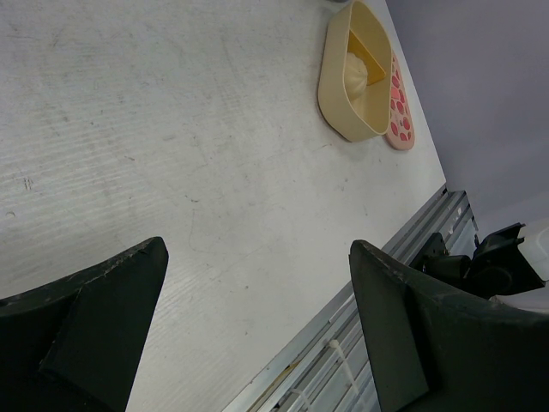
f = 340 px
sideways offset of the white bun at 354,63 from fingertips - right 110 millimetres
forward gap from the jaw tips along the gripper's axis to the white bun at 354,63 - 319 millimetres
